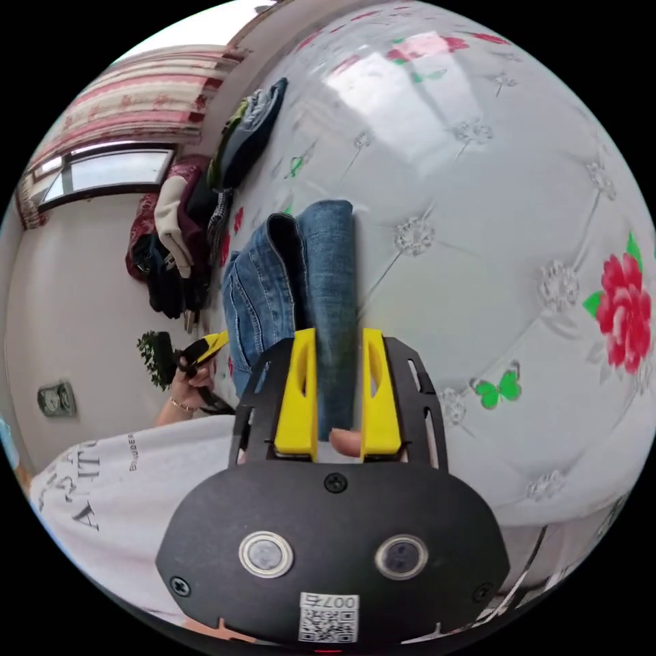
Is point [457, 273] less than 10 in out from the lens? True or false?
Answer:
True
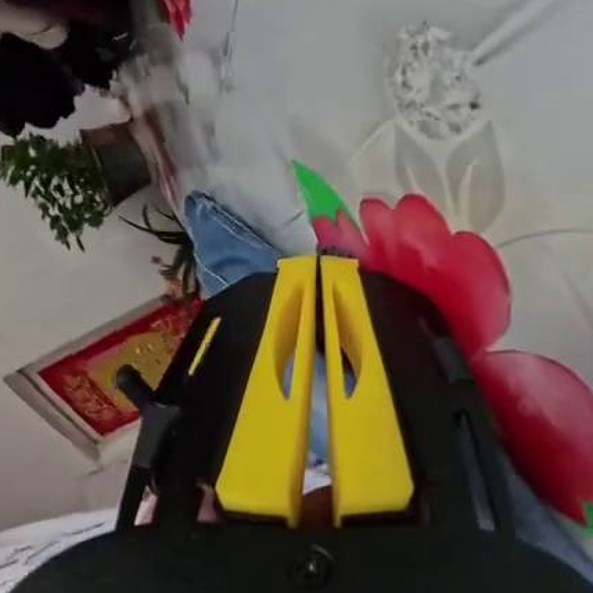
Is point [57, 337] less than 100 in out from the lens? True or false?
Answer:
True
